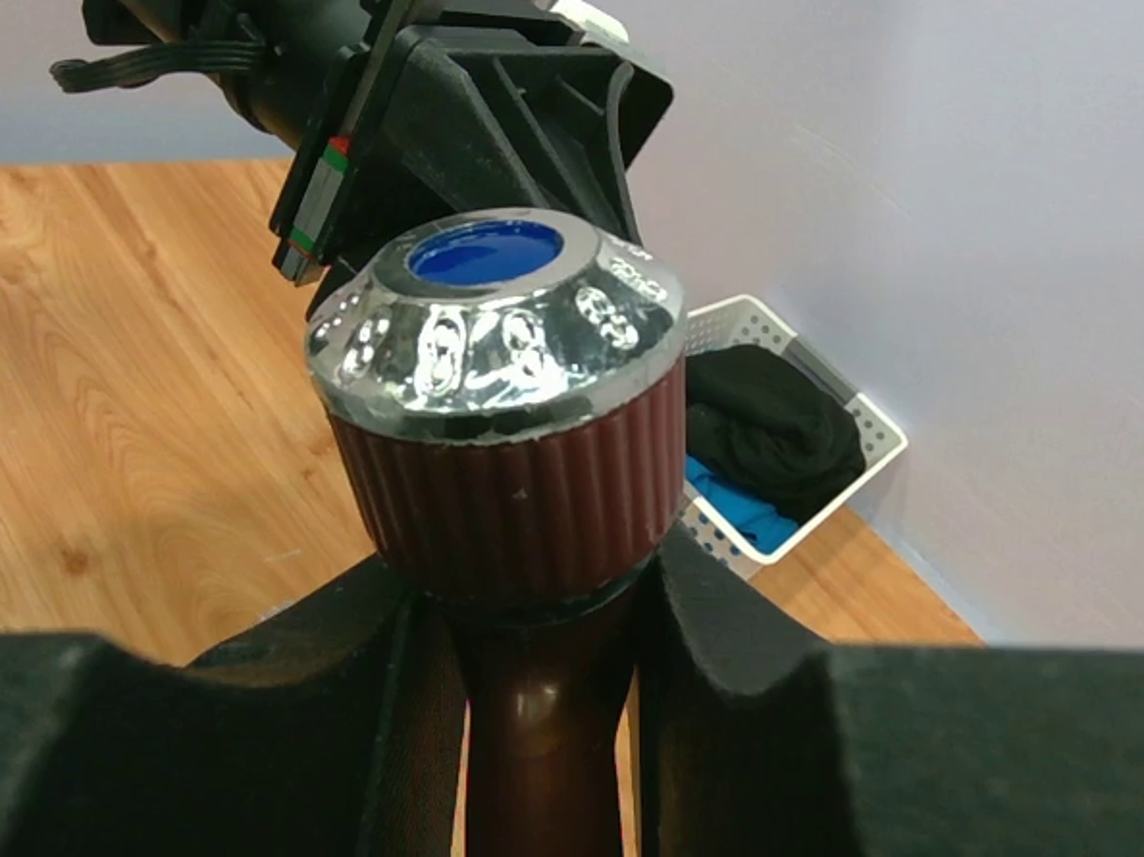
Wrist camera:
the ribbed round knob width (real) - 3.3 centimeters
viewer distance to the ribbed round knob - 7.3 centimeters
